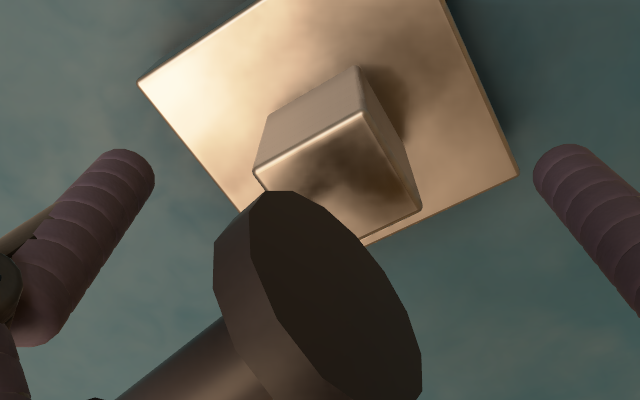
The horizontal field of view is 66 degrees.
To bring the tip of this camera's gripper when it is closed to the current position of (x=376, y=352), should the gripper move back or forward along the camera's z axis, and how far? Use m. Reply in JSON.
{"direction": "back", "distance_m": 0.034}

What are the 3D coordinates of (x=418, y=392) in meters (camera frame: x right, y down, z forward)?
(0.020, 0.039, 0.098)

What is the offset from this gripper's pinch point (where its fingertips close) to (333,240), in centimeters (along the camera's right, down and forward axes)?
(-0.3, -0.8, -1.6)

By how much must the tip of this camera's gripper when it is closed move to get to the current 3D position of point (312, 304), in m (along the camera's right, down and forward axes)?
(-0.007, 0.001, -0.040)

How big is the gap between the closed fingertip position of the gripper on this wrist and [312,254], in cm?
3.0

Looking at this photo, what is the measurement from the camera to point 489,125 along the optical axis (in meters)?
0.17

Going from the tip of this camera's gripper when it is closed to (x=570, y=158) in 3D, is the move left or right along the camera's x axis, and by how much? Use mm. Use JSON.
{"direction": "right", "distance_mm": 47}

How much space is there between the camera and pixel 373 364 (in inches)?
3.60

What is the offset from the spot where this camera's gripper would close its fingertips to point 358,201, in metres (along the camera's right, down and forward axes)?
(0.005, -0.017, 0.008)

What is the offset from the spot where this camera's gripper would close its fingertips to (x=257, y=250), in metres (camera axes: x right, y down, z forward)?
(-0.017, -0.009, -0.043)

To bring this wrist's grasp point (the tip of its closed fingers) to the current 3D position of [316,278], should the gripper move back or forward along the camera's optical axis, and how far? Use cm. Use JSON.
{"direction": "back", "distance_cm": 3.3}

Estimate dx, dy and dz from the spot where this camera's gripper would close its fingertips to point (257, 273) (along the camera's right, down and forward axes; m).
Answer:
(-0.016, -0.005, -0.047)

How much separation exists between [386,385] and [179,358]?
49 millimetres

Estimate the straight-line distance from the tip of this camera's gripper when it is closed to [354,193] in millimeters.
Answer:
21

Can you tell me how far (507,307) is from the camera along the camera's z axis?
0.25 metres

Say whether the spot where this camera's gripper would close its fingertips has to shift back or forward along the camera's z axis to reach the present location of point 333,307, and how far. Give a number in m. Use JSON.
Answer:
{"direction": "back", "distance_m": 0.035}

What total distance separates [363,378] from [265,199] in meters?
0.04

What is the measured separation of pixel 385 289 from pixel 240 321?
4.6 centimetres

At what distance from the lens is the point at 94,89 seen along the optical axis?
0.635 ft

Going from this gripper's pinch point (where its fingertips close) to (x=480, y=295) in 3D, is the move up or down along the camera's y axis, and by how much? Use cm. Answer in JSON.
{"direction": "down", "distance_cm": 3.0}
